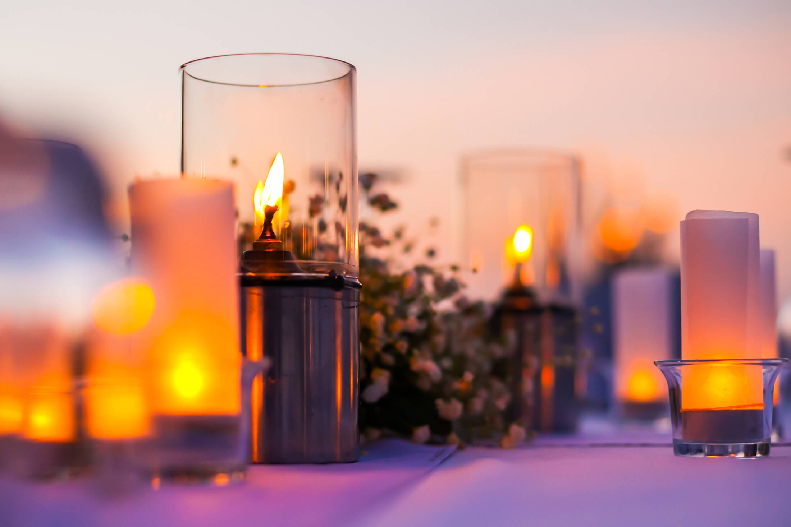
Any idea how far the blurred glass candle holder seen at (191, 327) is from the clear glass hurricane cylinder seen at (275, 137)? 7.5 inches
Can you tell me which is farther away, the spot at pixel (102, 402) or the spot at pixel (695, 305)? the spot at pixel (695, 305)
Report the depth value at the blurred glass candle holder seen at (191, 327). 23.1 inches
